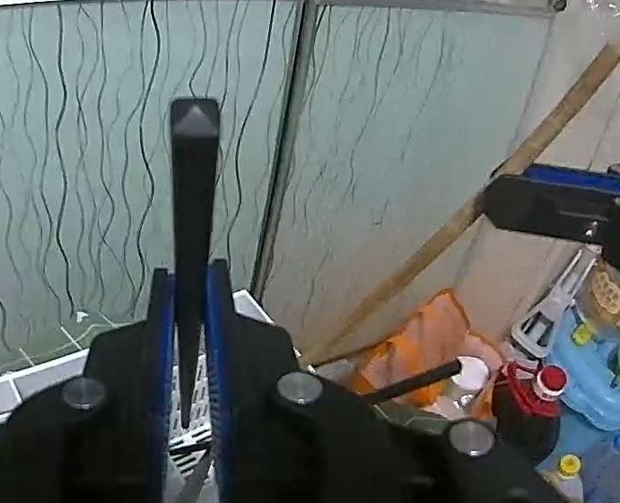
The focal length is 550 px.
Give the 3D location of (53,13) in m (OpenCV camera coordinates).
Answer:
(-0.225, -0.211, 0.419)

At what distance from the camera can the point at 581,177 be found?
0.572ft

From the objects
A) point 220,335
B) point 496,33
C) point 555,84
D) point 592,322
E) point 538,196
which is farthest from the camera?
point 592,322

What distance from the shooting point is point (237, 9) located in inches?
19.81

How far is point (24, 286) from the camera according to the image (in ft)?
1.988

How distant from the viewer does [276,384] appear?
85mm

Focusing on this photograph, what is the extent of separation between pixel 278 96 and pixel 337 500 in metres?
0.564

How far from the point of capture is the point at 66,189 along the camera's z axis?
547mm

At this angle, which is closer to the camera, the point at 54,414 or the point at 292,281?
the point at 54,414

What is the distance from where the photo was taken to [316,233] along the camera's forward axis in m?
0.748

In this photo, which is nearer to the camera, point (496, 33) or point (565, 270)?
point (496, 33)

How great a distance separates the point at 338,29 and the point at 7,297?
50.5 centimetres

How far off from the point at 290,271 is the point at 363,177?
166mm

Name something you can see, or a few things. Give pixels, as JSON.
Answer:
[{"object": "black chopstick", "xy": [191, 204]}]

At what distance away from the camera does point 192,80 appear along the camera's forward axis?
53.1 centimetres

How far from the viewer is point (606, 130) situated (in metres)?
0.710

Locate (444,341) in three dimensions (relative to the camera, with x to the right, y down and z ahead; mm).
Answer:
(219, 147, 868)

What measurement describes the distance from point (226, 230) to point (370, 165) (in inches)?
8.00
